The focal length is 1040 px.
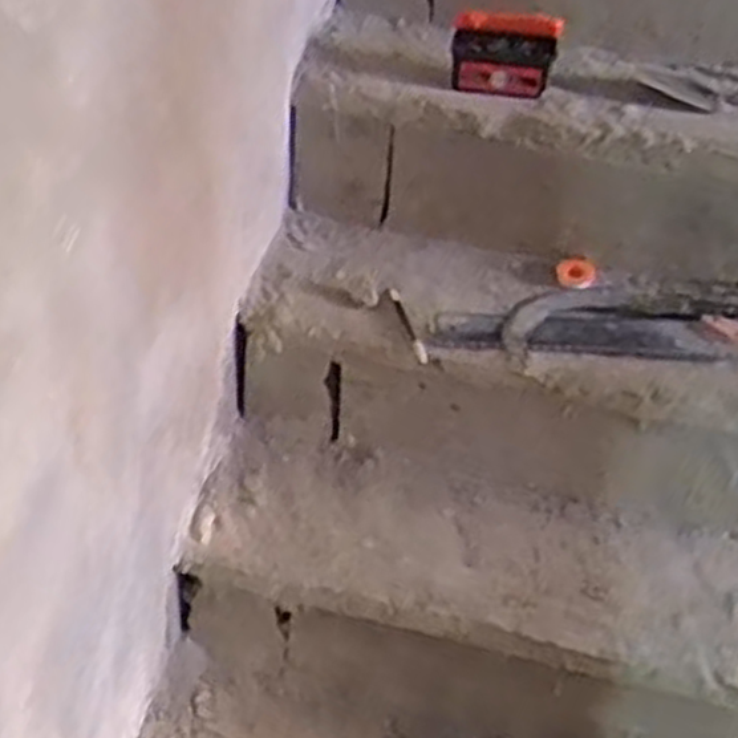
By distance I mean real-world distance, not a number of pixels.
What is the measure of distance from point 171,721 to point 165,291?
0.66 metres

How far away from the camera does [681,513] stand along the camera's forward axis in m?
1.47

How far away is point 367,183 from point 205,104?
41.9cm

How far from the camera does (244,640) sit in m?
1.50

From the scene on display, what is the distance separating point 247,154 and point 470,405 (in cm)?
45.7

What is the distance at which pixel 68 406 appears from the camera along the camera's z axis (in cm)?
93.3

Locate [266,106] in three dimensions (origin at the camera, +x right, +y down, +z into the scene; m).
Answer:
(-0.137, -0.349, 1.377)

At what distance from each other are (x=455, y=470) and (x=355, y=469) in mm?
146

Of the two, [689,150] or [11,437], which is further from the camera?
[689,150]

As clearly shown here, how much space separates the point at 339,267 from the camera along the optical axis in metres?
1.55

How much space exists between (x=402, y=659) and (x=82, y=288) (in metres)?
0.74

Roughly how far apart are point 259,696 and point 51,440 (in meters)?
0.73

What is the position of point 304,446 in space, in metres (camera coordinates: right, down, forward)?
(-0.097, 0.116, 1.557)

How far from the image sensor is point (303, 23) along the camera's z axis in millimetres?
1489

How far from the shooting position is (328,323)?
1.44 m

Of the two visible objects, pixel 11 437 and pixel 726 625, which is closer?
pixel 11 437

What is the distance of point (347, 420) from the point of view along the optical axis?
153.8cm

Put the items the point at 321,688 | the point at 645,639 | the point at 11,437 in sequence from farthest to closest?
the point at 321,688 > the point at 645,639 > the point at 11,437

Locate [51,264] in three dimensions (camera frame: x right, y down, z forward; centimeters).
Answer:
(-26.5, -8.7, 84.9)

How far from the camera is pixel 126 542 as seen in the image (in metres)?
1.19

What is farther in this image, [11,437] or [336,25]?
[336,25]

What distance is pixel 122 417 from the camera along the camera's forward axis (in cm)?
110.6

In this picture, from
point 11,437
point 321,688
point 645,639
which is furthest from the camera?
point 321,688
